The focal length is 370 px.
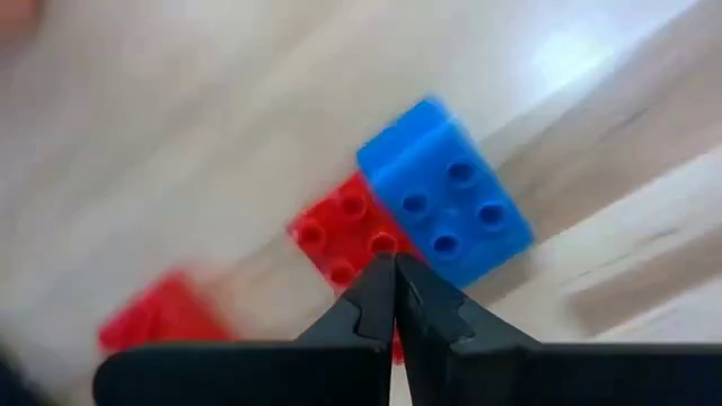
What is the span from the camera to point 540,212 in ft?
0.449

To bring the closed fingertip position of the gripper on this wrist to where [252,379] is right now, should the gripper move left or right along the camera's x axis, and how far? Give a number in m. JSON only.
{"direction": "left", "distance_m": 0.021}

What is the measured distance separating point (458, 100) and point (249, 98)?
0.076m

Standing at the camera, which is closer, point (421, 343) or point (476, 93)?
point (421, 343)

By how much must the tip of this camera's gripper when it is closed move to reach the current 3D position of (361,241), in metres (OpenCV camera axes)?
(-0.011, -0.007, 0.017)

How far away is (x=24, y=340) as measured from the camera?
0.167m

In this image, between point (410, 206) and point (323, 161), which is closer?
point (410, 206)

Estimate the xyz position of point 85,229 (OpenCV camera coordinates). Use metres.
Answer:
(-0.118, 0.010, 0.152)

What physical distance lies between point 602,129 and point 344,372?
0.135 metres

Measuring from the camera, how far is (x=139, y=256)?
0.153 meters

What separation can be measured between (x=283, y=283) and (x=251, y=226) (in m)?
0.027

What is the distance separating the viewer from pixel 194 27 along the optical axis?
13.1 centimetres

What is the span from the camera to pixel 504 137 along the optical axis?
13.2 centimetres

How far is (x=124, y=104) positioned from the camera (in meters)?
0.139

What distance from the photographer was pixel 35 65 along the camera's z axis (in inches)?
5.46

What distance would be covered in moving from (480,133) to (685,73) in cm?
7.0

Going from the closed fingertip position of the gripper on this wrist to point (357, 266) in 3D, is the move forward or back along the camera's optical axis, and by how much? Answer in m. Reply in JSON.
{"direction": "forward", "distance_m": 0.019}

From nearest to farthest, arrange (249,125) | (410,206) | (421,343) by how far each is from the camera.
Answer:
(421,343) < (410,206) < (249,125)

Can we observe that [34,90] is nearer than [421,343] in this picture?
No

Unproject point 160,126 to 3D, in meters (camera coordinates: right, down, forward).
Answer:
(-0.079, -0.031, 0.140)

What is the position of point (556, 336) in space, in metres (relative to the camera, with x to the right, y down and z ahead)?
(0.078, 0.053, 0.147)

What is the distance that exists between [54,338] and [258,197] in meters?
0.121

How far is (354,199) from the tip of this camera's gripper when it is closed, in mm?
30

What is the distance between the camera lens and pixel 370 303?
0.233 ft

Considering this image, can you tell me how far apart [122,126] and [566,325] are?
0.633 ft

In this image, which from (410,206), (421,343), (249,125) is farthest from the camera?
(249,125)

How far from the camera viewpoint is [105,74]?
0.137 meters
